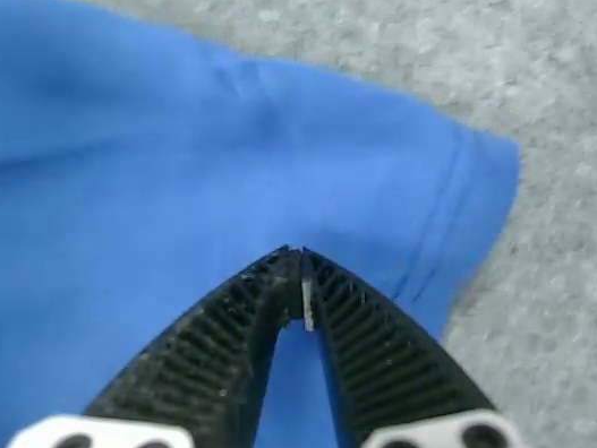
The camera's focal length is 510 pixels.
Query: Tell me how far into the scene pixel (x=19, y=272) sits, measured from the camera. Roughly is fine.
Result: Pixel (x=19, y=272) sits 15 centimetres from the camera.
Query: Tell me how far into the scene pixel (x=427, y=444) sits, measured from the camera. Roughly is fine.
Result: Pixel (x=427, y=444) sits 8 centimetres from the camera.
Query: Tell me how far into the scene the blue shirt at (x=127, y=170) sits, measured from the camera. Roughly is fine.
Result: The blue shirt at (x=127, y=170) sits 14 centimetres from the camera.
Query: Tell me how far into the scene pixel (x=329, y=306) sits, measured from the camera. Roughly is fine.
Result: Pixel (x=329, y=306) sits 11 centimetres from the camera.
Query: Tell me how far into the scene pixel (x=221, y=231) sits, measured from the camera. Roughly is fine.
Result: Pixel (x=221, y=231) sits 15 centimetres from the camera.
